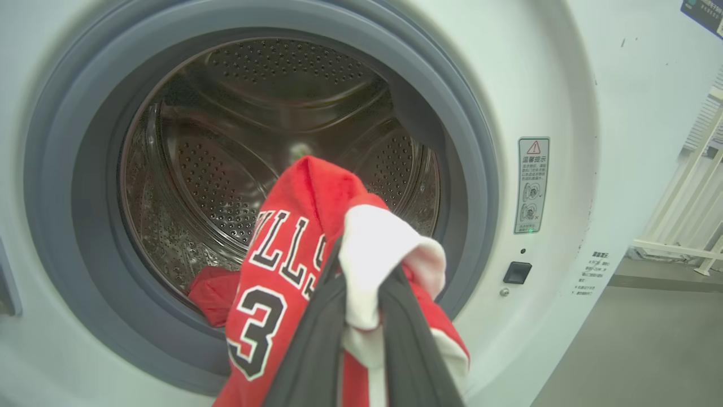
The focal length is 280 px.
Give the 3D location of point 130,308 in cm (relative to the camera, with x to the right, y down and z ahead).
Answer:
(-18.9, 7.3, 21.8)

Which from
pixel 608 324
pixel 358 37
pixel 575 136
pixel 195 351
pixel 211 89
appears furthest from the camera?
pixel 608 324

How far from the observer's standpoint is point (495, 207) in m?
0.215

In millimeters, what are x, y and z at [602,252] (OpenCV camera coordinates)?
(210, 29, 234)

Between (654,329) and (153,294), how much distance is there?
1.674 meters

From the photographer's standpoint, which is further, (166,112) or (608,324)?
(608,324)

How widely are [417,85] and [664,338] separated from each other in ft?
5.099

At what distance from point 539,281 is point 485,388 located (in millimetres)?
126

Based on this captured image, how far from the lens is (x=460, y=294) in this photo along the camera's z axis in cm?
24.2

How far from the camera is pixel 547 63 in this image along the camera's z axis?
175 millimetres

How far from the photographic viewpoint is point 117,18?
131 millimetres

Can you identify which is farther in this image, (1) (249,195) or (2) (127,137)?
(1) (249,195)

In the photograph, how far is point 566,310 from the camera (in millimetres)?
256

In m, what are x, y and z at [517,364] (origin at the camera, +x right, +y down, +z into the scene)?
(0.158, 0.148, 0.275)

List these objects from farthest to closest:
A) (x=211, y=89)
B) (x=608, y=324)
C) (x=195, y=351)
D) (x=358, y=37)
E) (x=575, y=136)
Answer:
(x=608, y=324)
(x=211, y=89)
(x=195, y=351)
(x=575, y=136)
(x=358, y=37)

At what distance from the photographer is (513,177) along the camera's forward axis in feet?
0.687

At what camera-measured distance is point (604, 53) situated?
0.537 feet

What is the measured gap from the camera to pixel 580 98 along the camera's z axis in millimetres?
182

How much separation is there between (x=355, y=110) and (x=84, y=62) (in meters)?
0.388

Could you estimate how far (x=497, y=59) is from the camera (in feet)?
0.564

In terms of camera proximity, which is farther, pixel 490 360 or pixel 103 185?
pixel 490 360

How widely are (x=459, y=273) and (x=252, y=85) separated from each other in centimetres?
41.8

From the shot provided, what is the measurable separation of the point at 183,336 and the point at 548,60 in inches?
14.36
